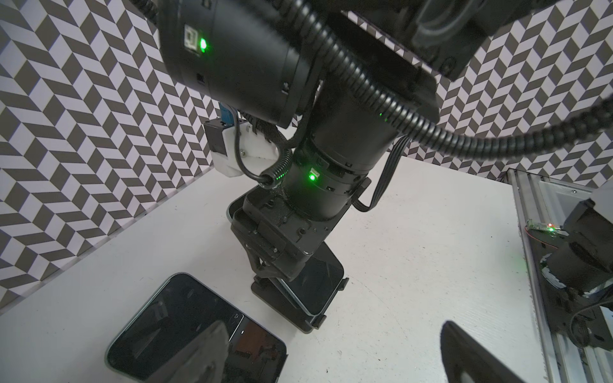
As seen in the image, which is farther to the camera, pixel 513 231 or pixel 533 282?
pixel 513 231

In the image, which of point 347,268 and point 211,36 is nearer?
point 211,36

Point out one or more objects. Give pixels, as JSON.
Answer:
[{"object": "phone stand", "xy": [291, 311]}]

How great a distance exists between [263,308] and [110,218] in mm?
360

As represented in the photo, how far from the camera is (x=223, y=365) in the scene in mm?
88

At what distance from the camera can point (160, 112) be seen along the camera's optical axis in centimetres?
43.8

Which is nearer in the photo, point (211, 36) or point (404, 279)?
point (211, 36)

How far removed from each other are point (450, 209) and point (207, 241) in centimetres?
49.1

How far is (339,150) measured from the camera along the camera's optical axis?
0.13 meters

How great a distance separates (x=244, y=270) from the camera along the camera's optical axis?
0.36m

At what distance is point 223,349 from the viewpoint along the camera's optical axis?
3.46 inches

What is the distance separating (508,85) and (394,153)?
52.2cm

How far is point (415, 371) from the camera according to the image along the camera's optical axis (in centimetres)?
26.8

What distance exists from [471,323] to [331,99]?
346mm

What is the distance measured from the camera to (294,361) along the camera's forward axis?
0.898 ft

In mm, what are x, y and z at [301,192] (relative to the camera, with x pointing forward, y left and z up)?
(158, 20, 11)

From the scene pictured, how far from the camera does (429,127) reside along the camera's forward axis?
97 millimetres

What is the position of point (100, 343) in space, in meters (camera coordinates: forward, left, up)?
(0.285, 0.307, -0.168)
